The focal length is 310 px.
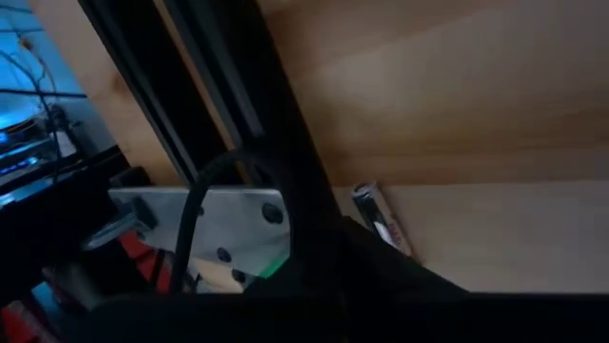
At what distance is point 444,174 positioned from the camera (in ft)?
0.314

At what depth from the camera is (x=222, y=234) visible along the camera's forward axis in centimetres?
14.7

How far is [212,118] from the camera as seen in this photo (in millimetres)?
154

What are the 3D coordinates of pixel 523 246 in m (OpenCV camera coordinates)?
(0.066, 0.022, 0.093)

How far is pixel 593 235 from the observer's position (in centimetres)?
8.1

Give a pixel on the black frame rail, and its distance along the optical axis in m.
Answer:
(239,114), 0.109 m

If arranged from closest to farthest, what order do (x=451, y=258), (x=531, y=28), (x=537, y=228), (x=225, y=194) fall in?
1. (x=531, y=28)
2. (x=537, y=228)
3. (x=451, y=258)
4. (x=225, y=194)

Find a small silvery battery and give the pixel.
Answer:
(381, 221)

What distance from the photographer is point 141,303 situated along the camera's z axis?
0.034m

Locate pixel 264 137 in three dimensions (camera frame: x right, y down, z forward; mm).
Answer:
(-15, -13, 107)

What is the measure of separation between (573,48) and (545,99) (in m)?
0.012

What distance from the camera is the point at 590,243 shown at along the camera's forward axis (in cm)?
8.3

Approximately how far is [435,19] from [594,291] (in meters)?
0.089

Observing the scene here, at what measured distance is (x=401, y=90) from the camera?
3.55 inches

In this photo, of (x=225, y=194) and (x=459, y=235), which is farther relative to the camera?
(x=225, y=194)

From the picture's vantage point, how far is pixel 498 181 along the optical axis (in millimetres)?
88

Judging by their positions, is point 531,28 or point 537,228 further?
point 537,228

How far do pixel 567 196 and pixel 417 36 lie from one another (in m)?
0.058
